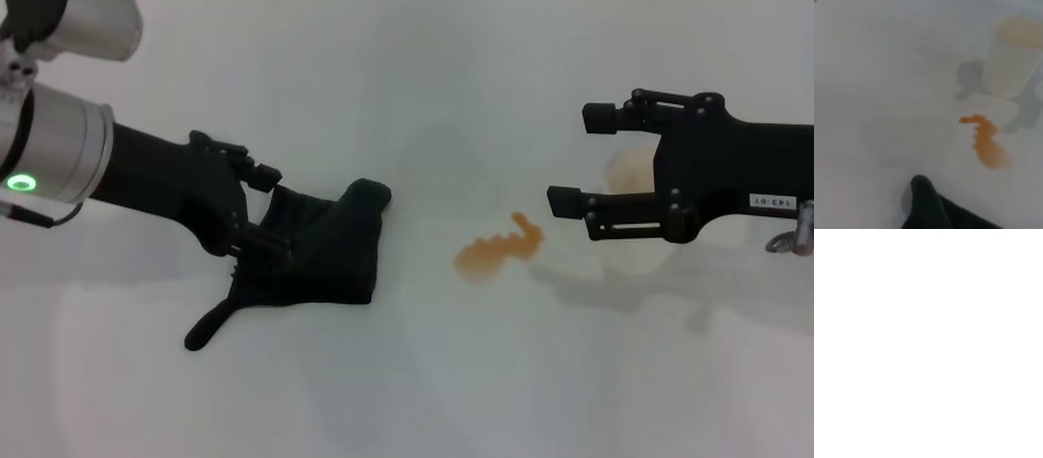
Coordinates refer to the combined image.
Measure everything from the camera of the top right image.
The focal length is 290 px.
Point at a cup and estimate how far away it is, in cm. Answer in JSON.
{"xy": [1013, 54], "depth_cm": 31.5}
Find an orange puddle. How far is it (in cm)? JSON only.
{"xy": [987, 141], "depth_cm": 32.1}
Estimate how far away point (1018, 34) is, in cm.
35.5
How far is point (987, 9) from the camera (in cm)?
52.8
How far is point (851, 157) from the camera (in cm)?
29.3
